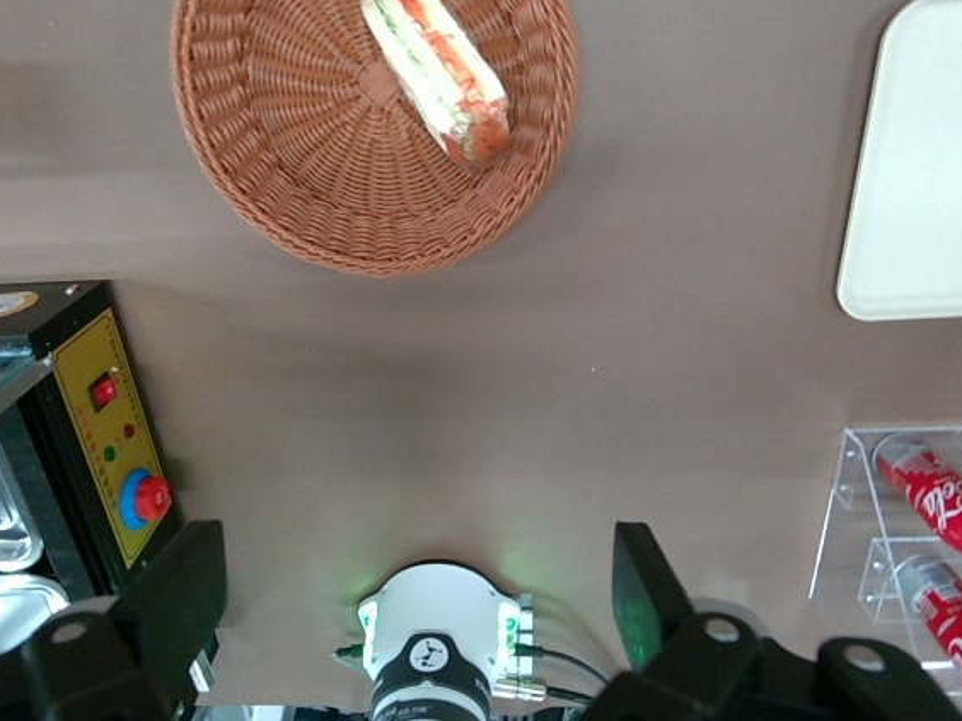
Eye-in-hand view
To reach the basket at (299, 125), the hand has to go left.
The fingertips would draw level with the sandwich after a forward move of 29.8 cm.
According to the wrist camera, the basket sits relative to the claw's center line at 14.6 cm up.
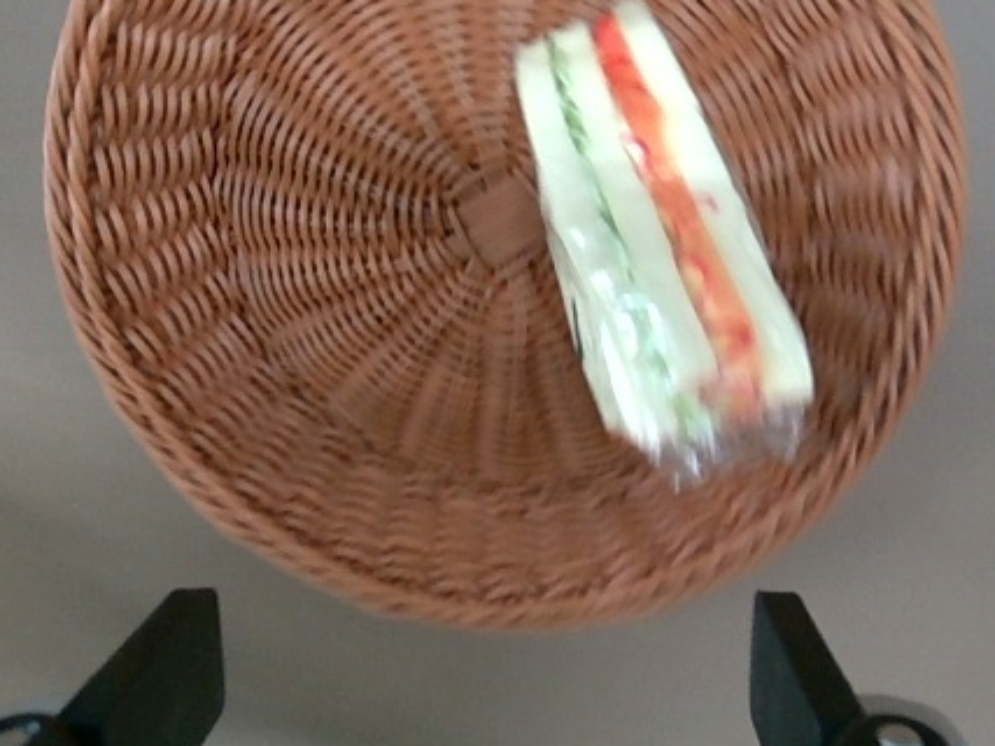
To reach the basket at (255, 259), the hand has to go left.
The fingertips would draw level with the basket after a forward move of 18.6 cm.
According to the wrist camera, the basket sits relative to the claw's center line at 4.3 cm up.
